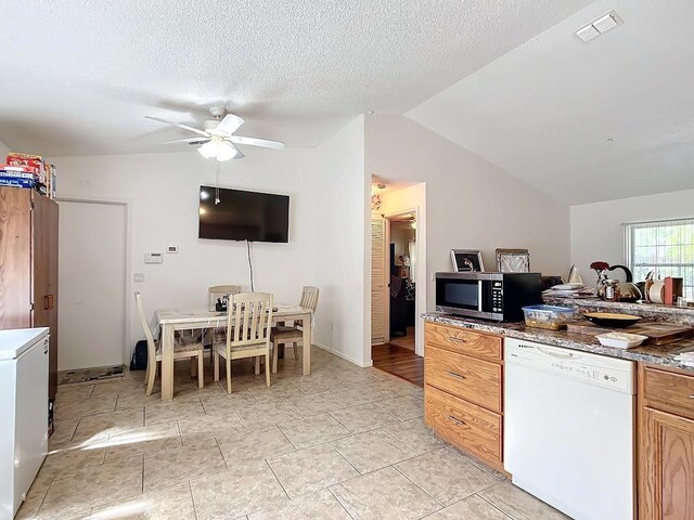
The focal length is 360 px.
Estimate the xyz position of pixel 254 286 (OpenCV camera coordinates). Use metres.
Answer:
(-1.34, 0.39, 5.22)

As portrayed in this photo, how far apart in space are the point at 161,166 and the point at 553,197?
6223mm

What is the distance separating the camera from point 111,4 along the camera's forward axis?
1821mm

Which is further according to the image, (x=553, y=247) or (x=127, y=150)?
(x=553, y=247)

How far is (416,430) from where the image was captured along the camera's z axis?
8.78 ft

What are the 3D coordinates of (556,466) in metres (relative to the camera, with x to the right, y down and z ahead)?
(1.02, 1.01, 1.75)

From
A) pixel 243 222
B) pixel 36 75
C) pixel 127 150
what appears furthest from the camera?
pixel 243 222

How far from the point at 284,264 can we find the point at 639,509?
4.61 metres

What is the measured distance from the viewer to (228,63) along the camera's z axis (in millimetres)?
2596

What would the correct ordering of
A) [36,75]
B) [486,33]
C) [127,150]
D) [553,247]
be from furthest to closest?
1. [553,247]
2. [127,150]
3. [486,33]
4. [36,75]

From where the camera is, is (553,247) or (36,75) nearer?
(36,75)

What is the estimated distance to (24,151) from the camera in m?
3.71

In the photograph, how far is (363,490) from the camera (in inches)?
78.0

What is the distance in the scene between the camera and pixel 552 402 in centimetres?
177

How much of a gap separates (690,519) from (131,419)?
3367mm

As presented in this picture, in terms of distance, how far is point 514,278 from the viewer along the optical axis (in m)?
2.26

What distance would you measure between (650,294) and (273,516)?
8.15 feet

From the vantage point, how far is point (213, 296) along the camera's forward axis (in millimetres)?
4730

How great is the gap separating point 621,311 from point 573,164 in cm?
370

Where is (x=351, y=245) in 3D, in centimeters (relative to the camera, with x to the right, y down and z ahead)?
(6, -19, 464)

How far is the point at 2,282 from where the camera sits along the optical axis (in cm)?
244

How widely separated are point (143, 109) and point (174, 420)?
264 cm

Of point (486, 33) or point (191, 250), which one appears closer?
point (486, 33)
